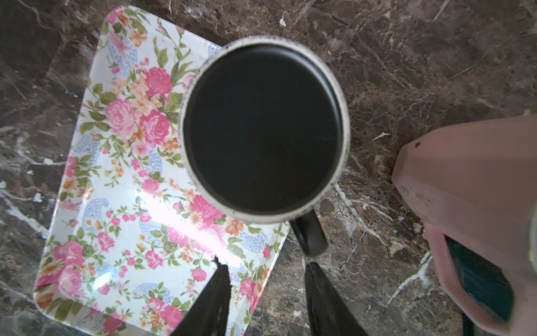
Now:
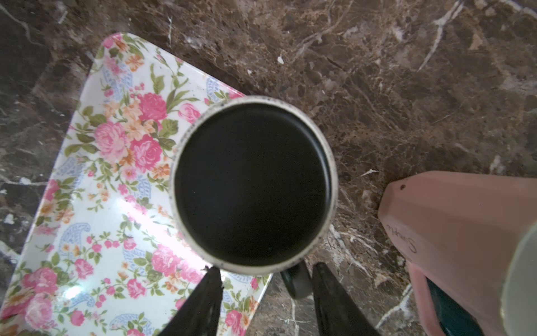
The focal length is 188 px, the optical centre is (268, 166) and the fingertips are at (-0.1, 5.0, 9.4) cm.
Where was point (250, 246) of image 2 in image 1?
[260, 196]
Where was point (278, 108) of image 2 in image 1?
[284, 47]
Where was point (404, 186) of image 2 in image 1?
[419, 143]
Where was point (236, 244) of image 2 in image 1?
[246, 194]
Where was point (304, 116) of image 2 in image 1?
[312, 55]
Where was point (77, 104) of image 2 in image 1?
[87, 83]
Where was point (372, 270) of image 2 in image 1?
[387, 238]
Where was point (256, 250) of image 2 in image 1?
[267, 199]
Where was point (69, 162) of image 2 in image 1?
[85, 140]
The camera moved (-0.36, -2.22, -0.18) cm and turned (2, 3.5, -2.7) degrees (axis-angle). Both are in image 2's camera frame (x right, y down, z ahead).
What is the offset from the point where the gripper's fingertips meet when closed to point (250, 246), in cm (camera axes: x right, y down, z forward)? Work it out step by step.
Same point in image 1: (260, 196)
Lens distortion: small
Without the rotation = (260, 196) rotated by (-2, -3.5, 2.7) degrees = (247, 202)
Shift in y = 202 − 246 = -44 px
Pixels from centre = 202 − 166 = 36 px
Depth = (focal length × move down − pixels from centre × move ahead) / shift = (188 × (-2.22) − 36 × (-0.18)) / (-44) = (-417.36 − (-6.48)) / (-44) = -410.88 / (-44) = 9.3 cm
Right of the camera ≈ -0.9 cm
Down from the camera ≈ 3.7 cm
From the fingertips = (right, down, depth) − fingertips = (-0.9, 3.7, 9.3) − (-0.1, 5.0, 9.4) = (-0.8, -1.3, -0.1) cm
Between the fingers? maybe
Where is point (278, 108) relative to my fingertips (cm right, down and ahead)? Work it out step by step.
Same point in image 1: (284, 47)
Lens distortion: small
Without the rotation = (284, 47) rotated by (-2, -3.5, 2.7) degrees = (278, 57)
Shift in y = 57 − 108 = -51 px
Pixels from centre = 57 − 166 = -109 px
Depth = (focal length × move down − pixels from centre × move ahead) / shift = (188 × (-2.22) − (-109) × (-0.18)) / (-51) = (-417.36 − 19.62) / (-51) = -436.98 / (-51) = 8.6 cm
Right of the camera ≈ 0.5 cm
Down from the camera ≈ -2.5 cm
From the fingertips = (right, down, depth) − fingertips = (0.5, -2.5, 8.6) − (-0.1, 5.0, 9.4) = (0.6, -7.5, -0.8) cm
Between the fingers? no
